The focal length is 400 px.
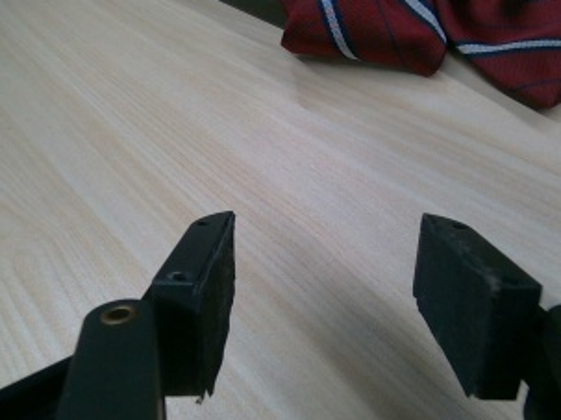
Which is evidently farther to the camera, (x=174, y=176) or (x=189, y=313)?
(x=174, y=176)

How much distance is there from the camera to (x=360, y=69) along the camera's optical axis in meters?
0.174

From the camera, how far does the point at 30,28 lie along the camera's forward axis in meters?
0.248

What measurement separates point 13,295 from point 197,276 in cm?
13.3

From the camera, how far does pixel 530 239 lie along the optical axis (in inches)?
4.98

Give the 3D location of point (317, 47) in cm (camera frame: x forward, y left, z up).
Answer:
(16.3, -1.5, 6.6)

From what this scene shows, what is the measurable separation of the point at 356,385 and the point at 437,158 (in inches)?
3.32

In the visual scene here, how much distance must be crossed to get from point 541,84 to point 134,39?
0.195 m

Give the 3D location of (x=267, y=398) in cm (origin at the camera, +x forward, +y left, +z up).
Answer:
(12.3, 0.4, -5.8)

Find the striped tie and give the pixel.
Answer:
(467, 26)

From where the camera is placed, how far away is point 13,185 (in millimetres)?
190

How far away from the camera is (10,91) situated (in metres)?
0.224

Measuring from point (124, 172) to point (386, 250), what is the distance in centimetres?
11.7

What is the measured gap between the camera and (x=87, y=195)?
0.177 metres

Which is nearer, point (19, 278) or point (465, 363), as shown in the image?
point (465, 363)

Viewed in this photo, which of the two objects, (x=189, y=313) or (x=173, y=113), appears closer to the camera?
(x=189, y=313)

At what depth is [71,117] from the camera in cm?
20.2

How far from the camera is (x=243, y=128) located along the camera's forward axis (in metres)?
0.174
